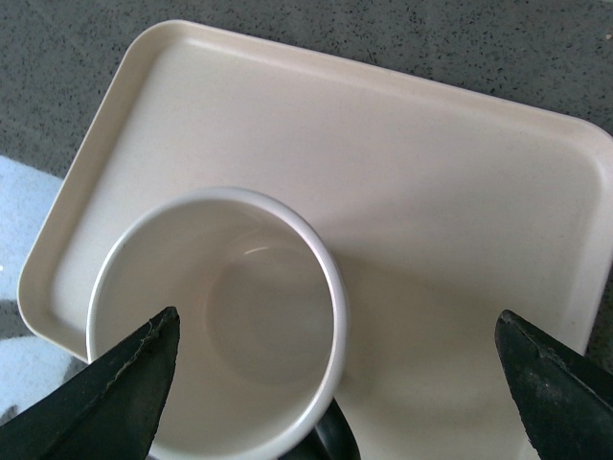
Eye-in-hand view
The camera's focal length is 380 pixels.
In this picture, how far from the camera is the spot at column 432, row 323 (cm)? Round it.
It's roughly 19 centimeters from the lens.
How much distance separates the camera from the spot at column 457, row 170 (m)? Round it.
It's about 0.21 meters away.
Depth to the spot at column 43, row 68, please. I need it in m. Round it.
It's roughly 0.28 meters from the lens.
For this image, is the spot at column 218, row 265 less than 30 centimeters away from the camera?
yes
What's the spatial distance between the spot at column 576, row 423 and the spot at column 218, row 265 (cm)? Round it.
It comes to 17 centimeters.
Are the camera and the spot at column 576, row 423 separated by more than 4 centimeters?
yes
